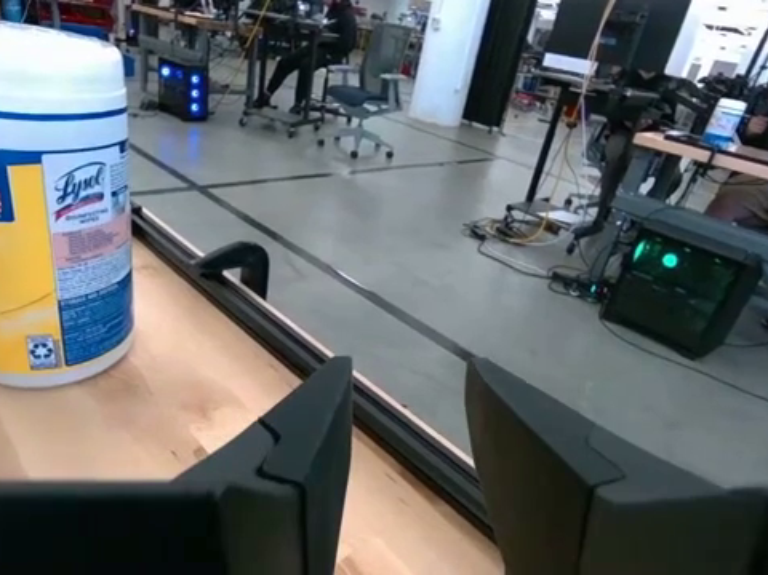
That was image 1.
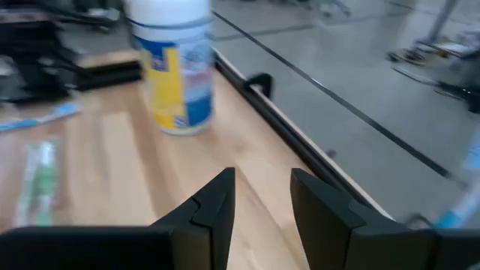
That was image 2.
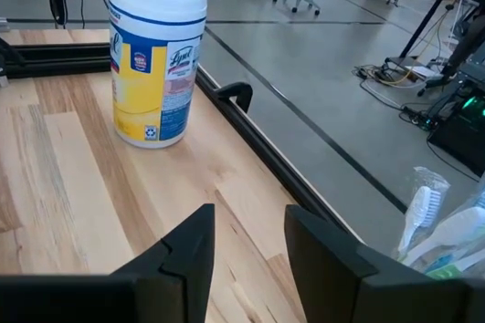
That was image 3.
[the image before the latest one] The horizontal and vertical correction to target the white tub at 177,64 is 9.5 cm to the left and 3.0 cm up.
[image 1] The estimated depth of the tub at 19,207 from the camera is 28.1 cm.
